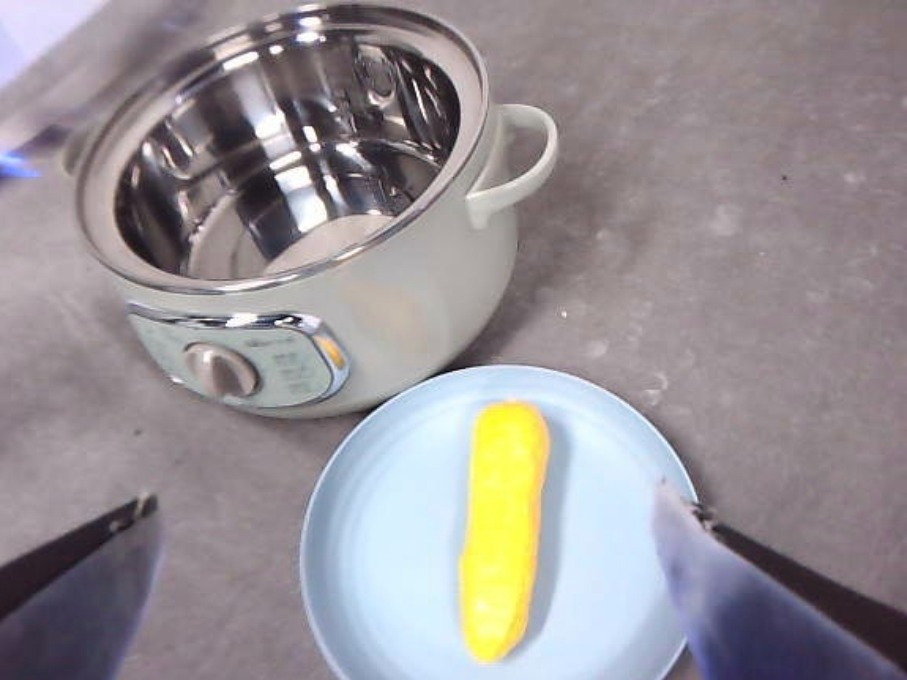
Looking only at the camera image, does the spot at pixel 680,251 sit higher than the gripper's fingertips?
Yes
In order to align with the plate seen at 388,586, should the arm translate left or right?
Left
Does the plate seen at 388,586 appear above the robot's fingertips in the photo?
No
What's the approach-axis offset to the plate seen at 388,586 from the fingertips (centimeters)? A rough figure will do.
Approx. 19 cm
